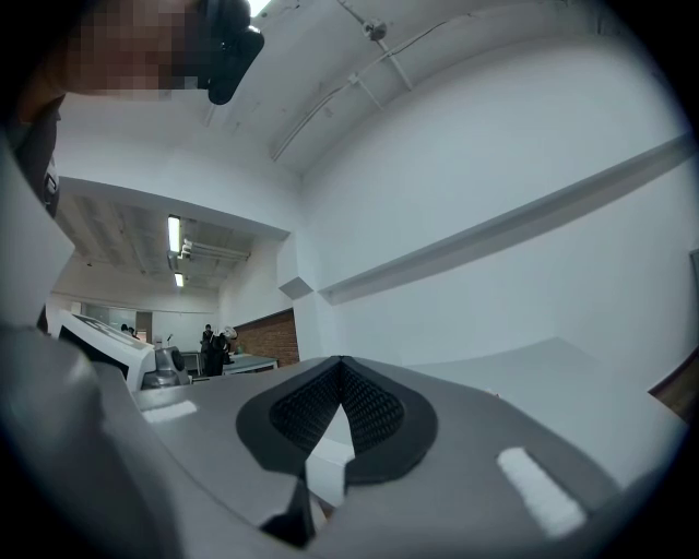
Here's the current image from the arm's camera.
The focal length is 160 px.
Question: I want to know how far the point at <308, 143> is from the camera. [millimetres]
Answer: It's about 1654 millimetres away.

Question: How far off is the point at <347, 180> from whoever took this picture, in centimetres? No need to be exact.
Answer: Its depth is about 148 centimetres.

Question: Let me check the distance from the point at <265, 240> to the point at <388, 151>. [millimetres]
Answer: Around 2455 millimetres, point to point.

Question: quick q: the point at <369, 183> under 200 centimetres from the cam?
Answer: Yes

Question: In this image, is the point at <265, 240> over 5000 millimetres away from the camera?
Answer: No

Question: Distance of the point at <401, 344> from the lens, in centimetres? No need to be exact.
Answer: 116 centimetres.

